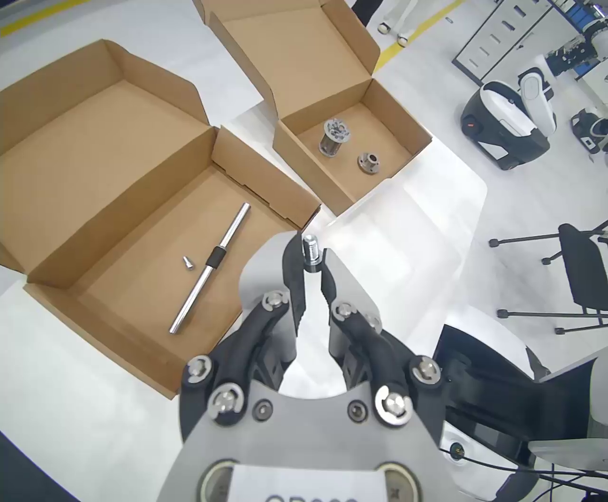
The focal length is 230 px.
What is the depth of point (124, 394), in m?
0.275
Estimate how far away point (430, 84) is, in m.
2.049
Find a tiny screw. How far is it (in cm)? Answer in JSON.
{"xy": [188, 263], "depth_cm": 34.1}
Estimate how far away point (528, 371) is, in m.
0.789
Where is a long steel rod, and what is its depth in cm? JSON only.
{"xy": [207, 275], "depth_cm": 34.2}
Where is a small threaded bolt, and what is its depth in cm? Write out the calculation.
Pixel: (311, 253)
Edge pixels: (310, 235), (314, 273)
Size in the image = √((314 − 310)² + (273 − 235)²) = 38 px
Physical size ≈ 2.2 cm
Depth = focal length × physical size / size in the image = 230 × 2.2 / 38 = 13.3 cm
